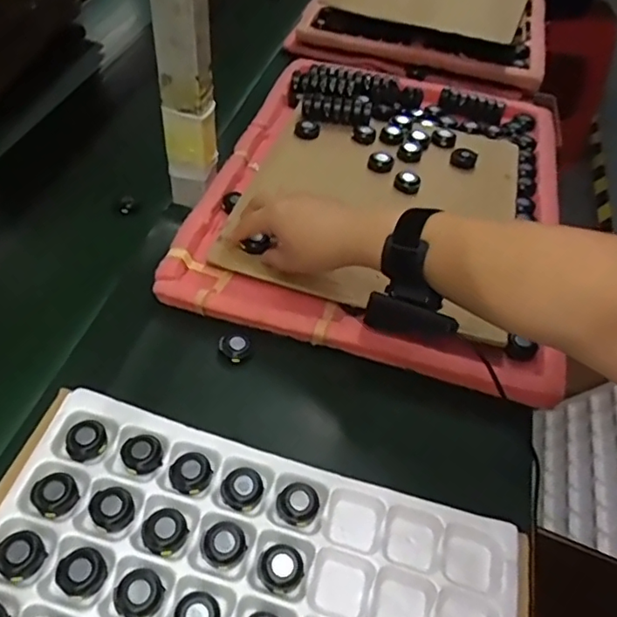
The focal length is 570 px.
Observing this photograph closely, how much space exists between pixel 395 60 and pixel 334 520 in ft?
2.367

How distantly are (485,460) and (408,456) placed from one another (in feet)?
0.217

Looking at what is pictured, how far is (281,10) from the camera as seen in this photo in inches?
52.07

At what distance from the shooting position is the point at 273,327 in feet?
1.728

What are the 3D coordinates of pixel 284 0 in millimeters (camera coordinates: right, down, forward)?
(-57, -707, 1305)

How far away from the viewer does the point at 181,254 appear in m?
0.562

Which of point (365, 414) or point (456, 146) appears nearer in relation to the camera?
point (365, 414)

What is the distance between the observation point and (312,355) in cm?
52.8

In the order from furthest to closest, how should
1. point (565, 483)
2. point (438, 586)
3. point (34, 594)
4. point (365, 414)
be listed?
point (565, 483) > point (365, 414) > point (438, 586) > point (34, 594)

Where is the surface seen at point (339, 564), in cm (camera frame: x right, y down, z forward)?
(2.1, 17.7, 40.0)

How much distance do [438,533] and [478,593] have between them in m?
0.045

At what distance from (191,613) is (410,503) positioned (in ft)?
0.557

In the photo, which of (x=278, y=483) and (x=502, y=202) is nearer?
(x=278, y=483)

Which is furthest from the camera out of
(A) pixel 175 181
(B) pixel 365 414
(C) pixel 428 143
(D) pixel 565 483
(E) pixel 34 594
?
(D) pixel 565 483

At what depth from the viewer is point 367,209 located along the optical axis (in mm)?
669

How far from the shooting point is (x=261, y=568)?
0.388 metres

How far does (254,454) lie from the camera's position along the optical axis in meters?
0.441

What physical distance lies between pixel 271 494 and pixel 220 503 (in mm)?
39

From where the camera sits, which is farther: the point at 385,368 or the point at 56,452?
the point at 385,368

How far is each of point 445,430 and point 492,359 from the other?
0.269 ft

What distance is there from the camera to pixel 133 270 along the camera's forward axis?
1.871ft

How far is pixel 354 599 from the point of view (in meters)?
0.390

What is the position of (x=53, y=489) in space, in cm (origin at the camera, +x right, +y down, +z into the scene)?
(-18.0, 12.7, 39.7)
